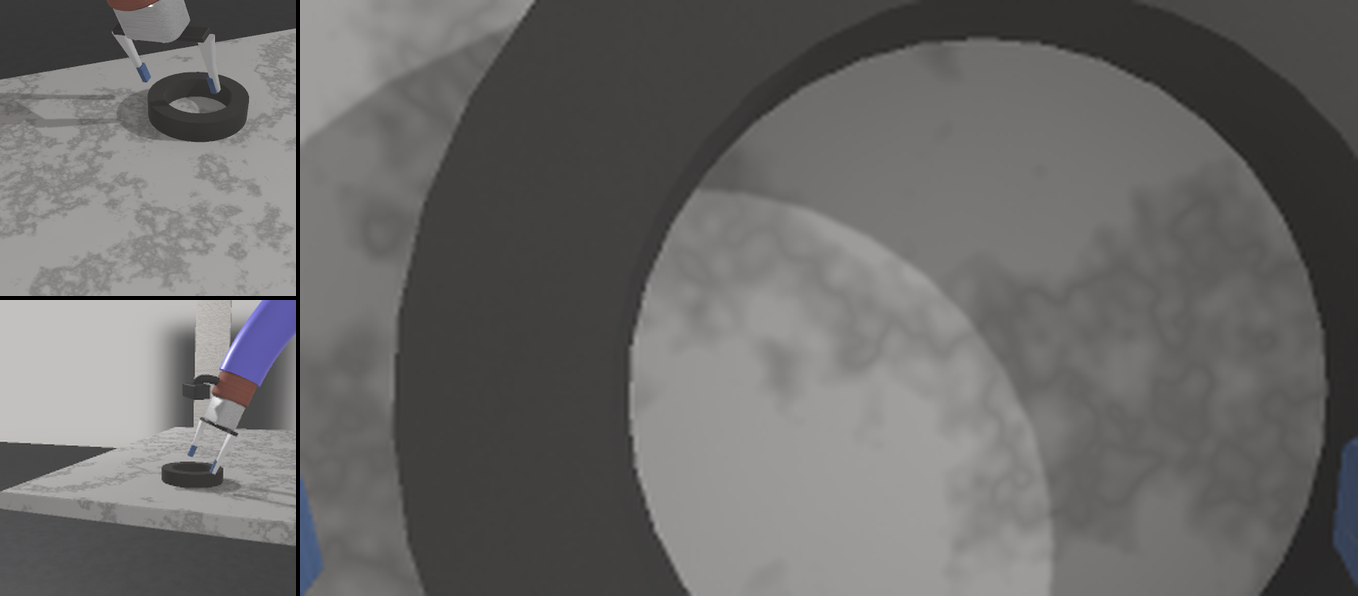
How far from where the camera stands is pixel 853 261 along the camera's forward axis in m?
0.15

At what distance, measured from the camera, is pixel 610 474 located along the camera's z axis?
4.86 inches

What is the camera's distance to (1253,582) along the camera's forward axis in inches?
5.97

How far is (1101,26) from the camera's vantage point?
0.14m

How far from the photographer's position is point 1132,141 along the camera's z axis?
0.15 m

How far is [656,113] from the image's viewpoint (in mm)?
124

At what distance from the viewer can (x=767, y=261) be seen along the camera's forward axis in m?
0.15
